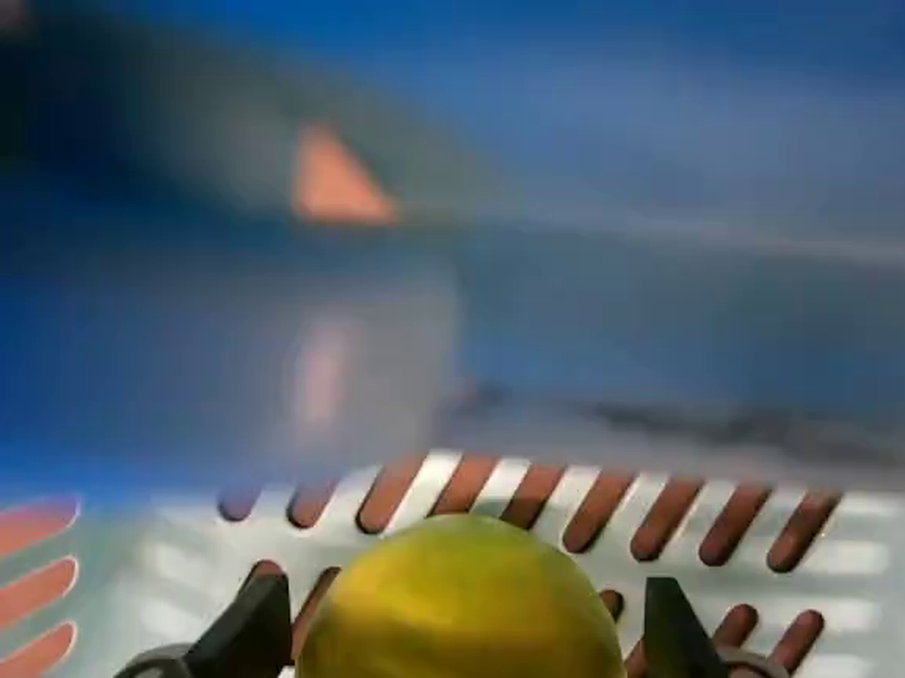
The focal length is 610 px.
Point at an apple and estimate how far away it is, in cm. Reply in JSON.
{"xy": [460, 641], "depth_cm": 12.5}
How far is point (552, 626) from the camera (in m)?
0.131
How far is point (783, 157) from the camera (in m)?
0.179
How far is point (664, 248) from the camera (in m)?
0.182
